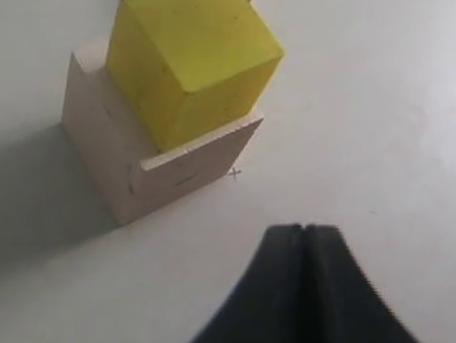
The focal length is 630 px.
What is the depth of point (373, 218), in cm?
44.7
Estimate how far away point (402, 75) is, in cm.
52.7
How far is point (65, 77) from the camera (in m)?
0.414
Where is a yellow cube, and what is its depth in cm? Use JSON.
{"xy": [194, 57], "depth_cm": 29.2}
